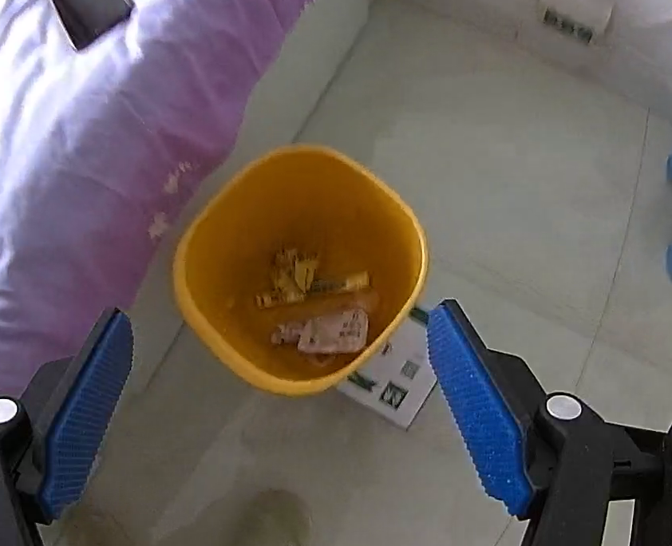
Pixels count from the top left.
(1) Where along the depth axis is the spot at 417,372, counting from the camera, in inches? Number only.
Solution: 25.2
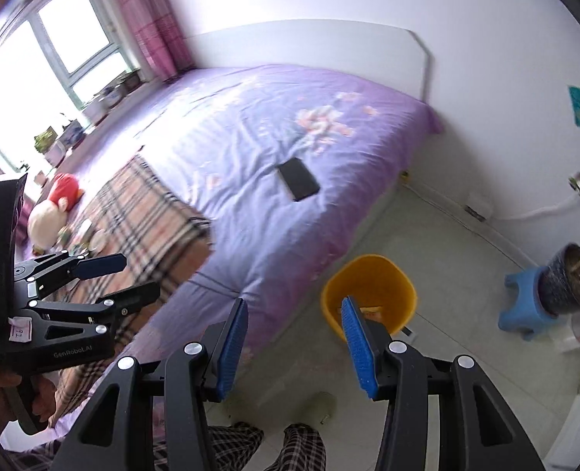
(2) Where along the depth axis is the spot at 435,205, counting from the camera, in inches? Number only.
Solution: 39.9
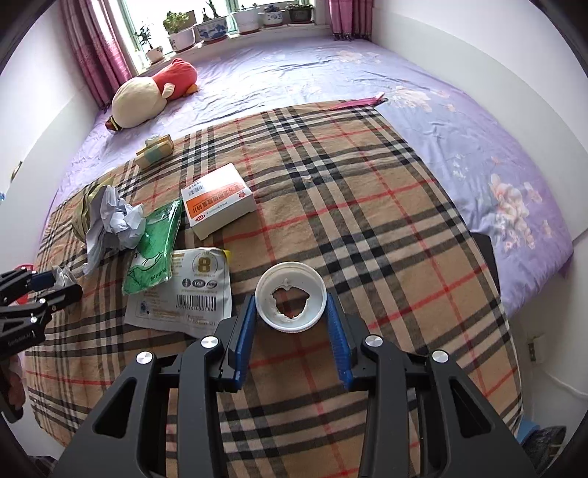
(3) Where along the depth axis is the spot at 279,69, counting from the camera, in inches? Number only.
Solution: 36.0
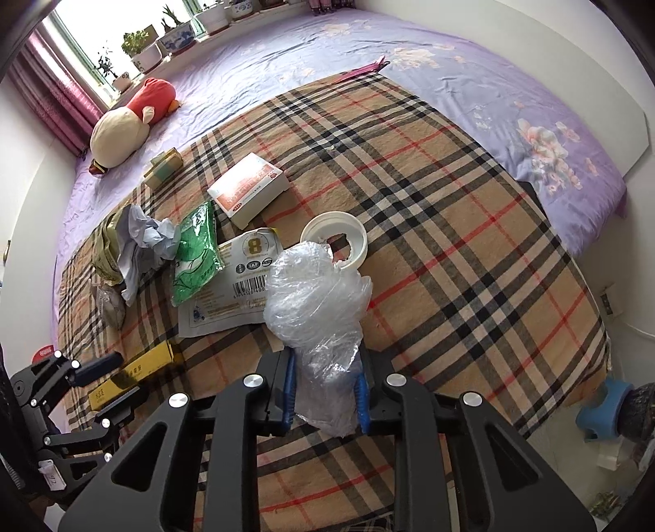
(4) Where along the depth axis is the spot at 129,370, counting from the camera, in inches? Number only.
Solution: 5.5
